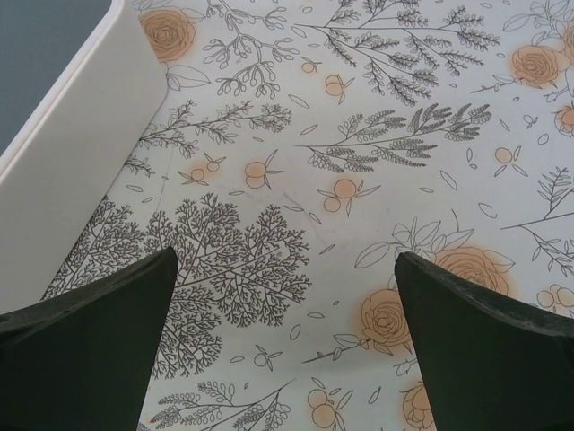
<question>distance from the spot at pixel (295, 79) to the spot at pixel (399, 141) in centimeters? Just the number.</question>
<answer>6.8</answer>
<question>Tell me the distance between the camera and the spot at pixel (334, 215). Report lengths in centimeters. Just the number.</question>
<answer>18.0</answer>
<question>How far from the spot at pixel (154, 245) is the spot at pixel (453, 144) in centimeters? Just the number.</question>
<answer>16.6</answer>
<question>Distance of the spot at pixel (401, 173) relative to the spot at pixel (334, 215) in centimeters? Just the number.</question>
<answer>4.3</answer>
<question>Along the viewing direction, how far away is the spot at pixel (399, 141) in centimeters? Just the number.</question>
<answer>19.1</answer>
